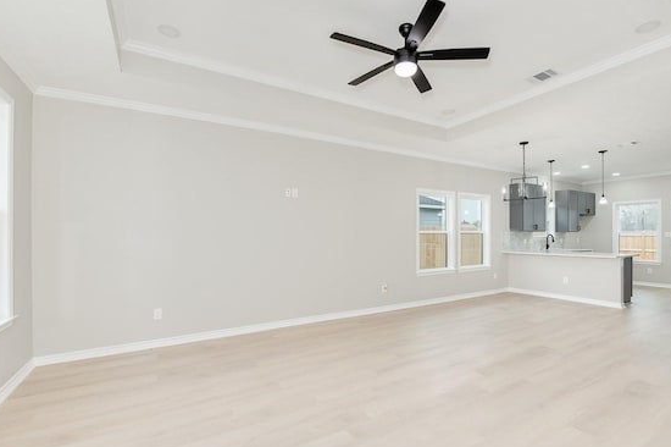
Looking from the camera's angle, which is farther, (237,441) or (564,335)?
(564,335)

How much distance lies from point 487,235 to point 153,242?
6.09m

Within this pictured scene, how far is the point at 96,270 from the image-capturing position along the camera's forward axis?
3695 millimetres

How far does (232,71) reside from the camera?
3618 millimetres

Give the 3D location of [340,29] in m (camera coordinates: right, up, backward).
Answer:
(0.06, 1.60, -2.91)

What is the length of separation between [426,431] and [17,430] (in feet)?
8.73

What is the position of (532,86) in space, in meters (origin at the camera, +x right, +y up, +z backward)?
(2.24, 1.55, -3.79)

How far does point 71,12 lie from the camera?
2.40 meters

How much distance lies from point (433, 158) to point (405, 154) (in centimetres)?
67

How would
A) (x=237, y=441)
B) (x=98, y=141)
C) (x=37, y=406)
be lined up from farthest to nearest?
1. (x=98, y=141)
2. (x=37, y=406)
3. (x=237, y=441)

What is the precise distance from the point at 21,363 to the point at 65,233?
47.6 inches

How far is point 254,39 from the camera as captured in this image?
308 cm

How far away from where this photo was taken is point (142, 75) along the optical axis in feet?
10.8

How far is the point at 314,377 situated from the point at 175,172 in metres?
2.75

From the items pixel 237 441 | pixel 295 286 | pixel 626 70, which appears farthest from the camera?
pixel 295 286

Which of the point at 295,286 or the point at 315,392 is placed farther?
the point at 295,286

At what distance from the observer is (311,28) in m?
2.89

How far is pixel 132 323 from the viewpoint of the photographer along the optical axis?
3.81 metres

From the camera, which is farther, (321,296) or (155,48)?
(321,296)

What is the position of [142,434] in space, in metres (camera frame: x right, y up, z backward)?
(-1.23, -1.36, -2.23)

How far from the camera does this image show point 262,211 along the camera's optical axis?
4554mm

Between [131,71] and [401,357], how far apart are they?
147 inches

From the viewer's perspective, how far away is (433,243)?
6.33m
